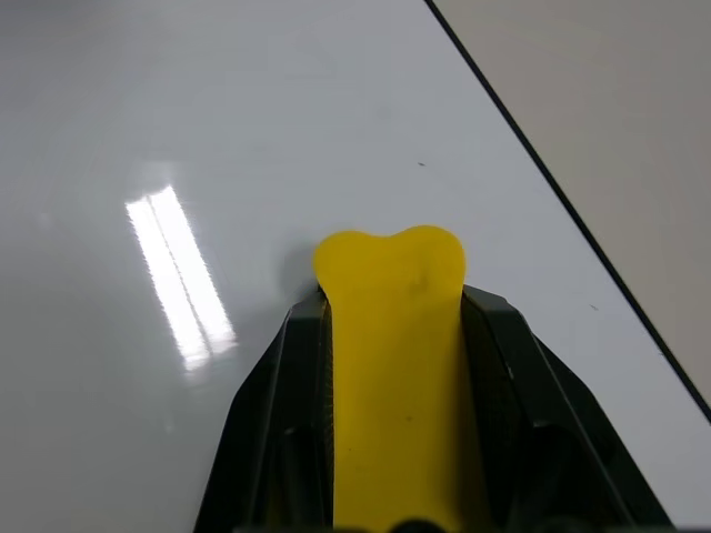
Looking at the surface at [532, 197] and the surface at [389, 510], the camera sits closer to the surface at [389, 510].
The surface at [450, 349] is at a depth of 8.6 centimetres.
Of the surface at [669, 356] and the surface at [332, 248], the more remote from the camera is the surface at [669, 356].
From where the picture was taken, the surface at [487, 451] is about 7.3 centimetres away.
